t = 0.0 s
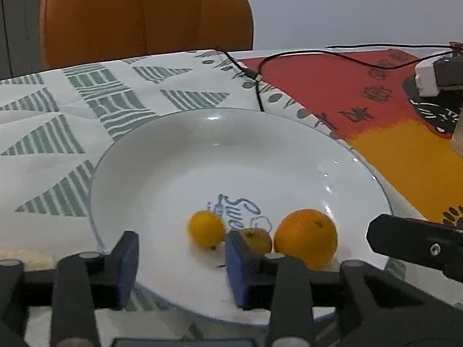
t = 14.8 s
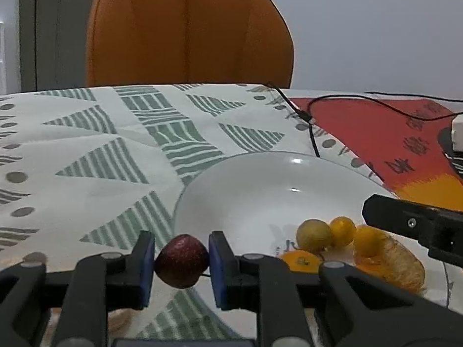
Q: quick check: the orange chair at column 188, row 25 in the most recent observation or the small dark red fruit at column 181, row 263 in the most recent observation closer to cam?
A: The small dark red fruit.
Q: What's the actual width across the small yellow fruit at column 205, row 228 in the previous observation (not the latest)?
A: 1.0 inches.
